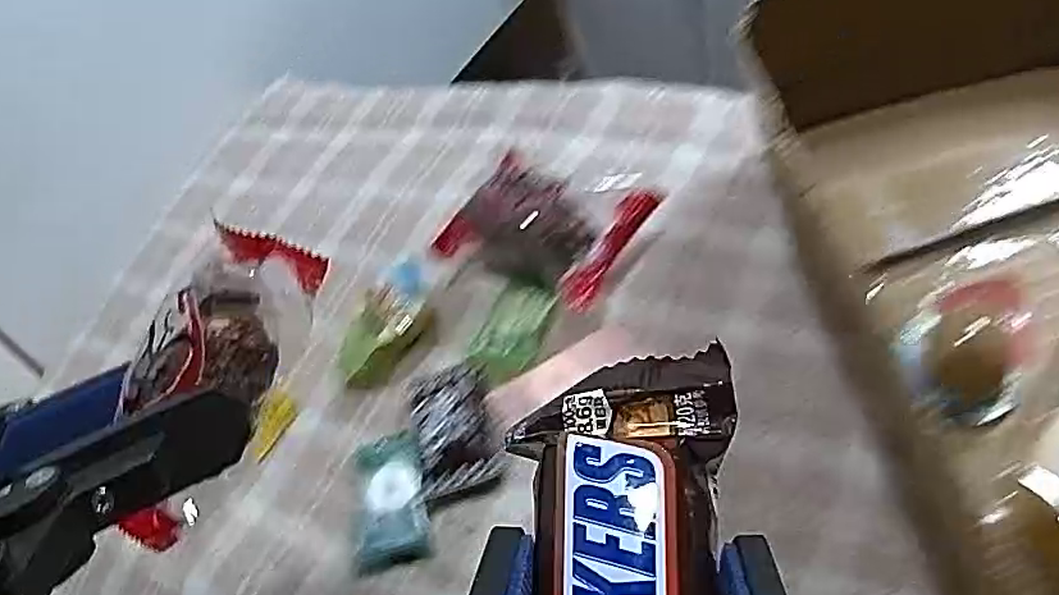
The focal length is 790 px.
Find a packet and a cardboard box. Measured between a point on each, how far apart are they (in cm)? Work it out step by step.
Packet: at (532, 225), depth ≈ 27.1 cm
Cardboard box: at (908, 81), depth ≈ 28.7 cm
Offset in the image plane ≈ 15.9 cm
Depth offset = 28.7 - 27.1 = 1.6 cm
Distance = sqrt(offset in the image plane^2 + depth offset^2) = sqrt(15.9^2 + 1.6^2) = 16.0 cm
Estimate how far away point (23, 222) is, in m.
0.340
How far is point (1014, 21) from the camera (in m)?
0.272
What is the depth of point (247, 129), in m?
0.428
